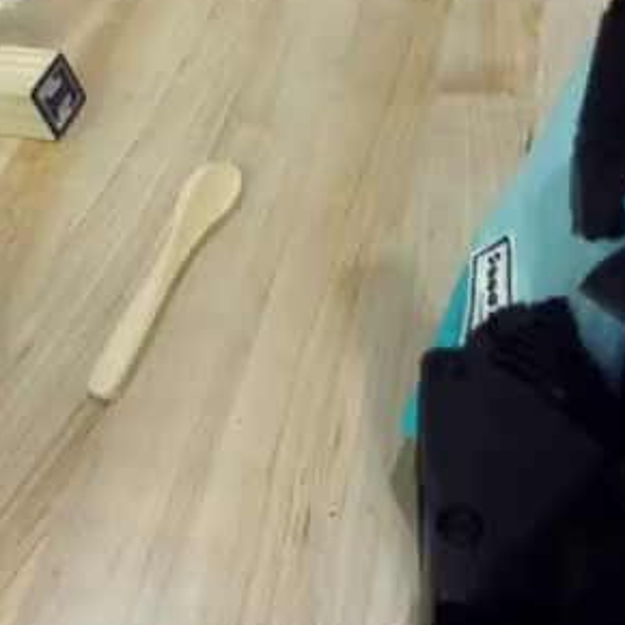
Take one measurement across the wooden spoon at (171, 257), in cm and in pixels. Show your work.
Physical size ≈ 11.2 cm
Edge pixels: (87, 392), (231, 162)
Size in pixels = √((231 - 87)² + (392 - 162)²) = 271 px
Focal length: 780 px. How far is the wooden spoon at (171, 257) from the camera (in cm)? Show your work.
Distance = focal length × physical size / size in pixels = 780 × 11.2 / 271 = 32.2 cm
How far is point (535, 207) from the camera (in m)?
0.190
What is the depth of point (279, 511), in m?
0.254
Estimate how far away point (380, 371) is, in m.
0.280
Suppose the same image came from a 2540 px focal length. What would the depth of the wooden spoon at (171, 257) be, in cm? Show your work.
Distance = focal length × physical size / size in pixels = 2540 × 11.2 / 271 = 105.0 cm
